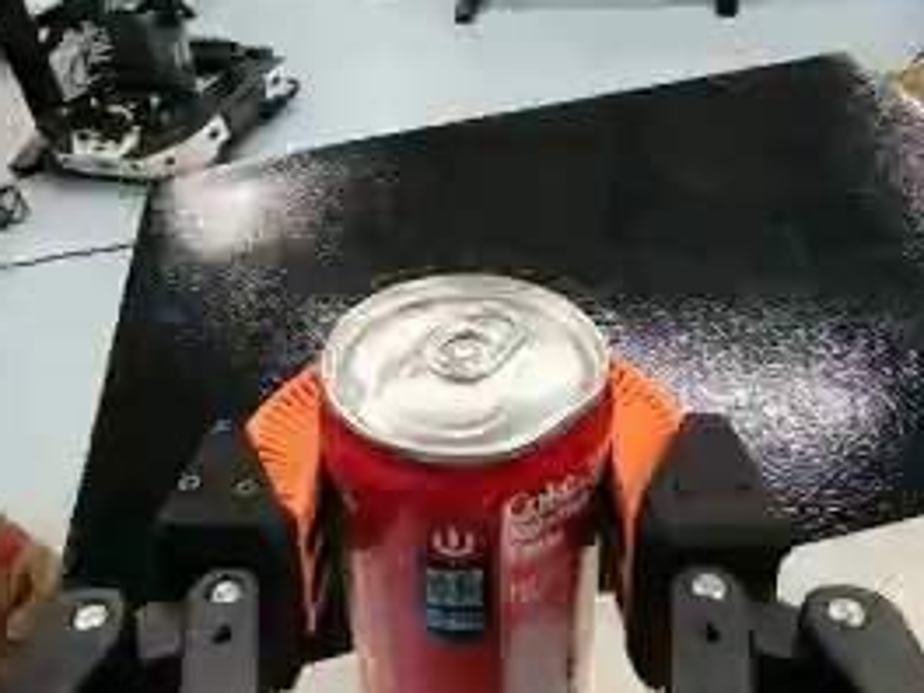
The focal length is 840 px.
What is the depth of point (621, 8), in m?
2.836
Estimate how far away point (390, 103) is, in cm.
242.0
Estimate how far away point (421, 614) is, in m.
0.166
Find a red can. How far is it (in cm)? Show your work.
Location: (470, 400)
Opposite edges: (344, 534), (589, 524)
Size in pixels = √((589 - 344)² + (534 - 524)²) = 245 px
True size ≈ 4.7 cm
Distance = focal length · true size / size in pixels = 840 · 4.7 / 245 = 16.1 cm
